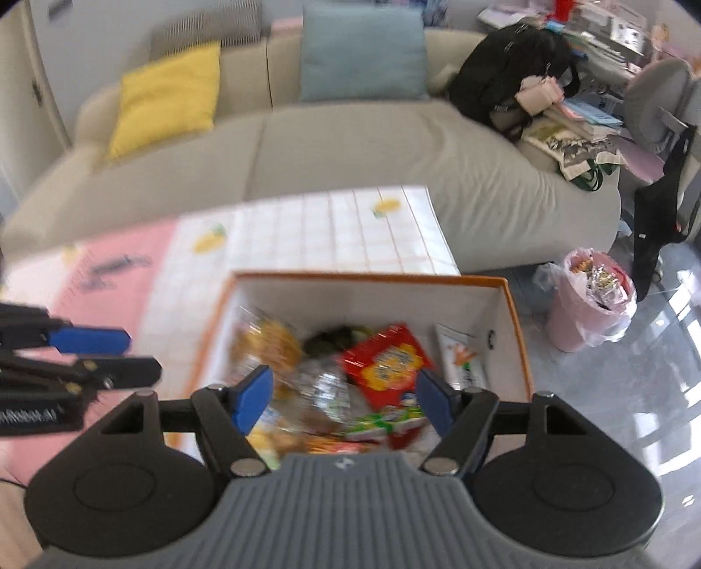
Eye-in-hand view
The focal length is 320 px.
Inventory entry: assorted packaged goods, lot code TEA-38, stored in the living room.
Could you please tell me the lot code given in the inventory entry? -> The lot code is TEA-38.
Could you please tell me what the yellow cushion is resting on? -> The beige sofa.
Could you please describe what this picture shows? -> A robot gripper is positioned by an open box of packaged items on a table, with a sofa and a cluttered desk area behind it.
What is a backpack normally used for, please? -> It is used for carrying belongings on one's back.
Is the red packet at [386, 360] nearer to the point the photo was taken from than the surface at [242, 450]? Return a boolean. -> false
